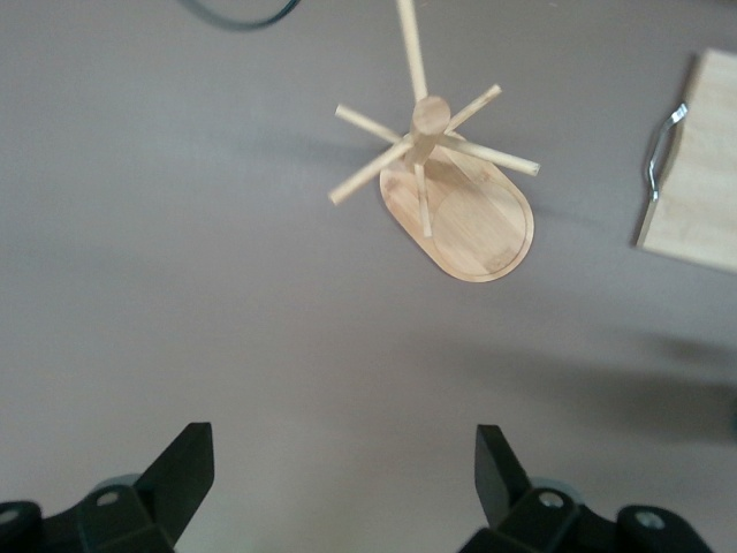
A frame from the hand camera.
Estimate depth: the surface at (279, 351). ~61.4 centimetres.
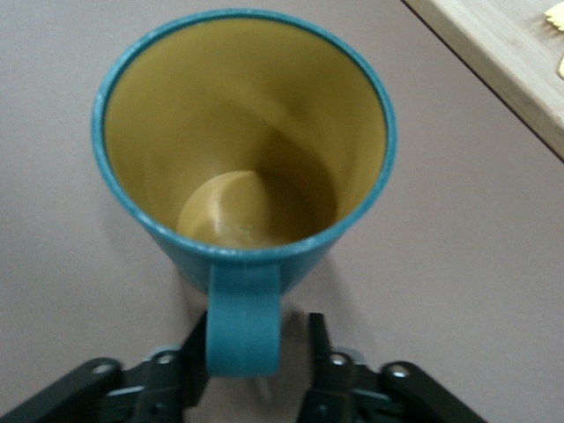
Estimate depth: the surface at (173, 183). ~15.7 centimetres.
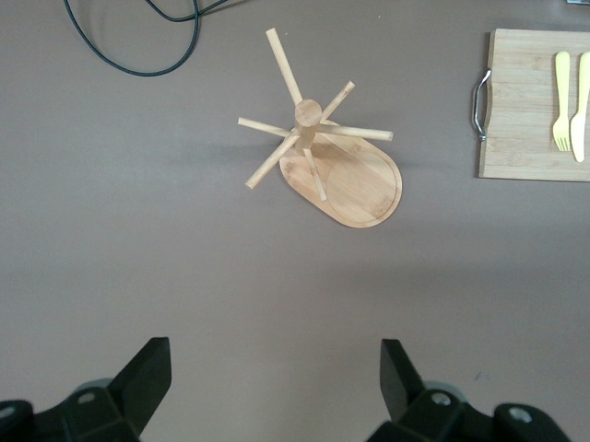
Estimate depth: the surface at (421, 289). ~62.9 centimetres.
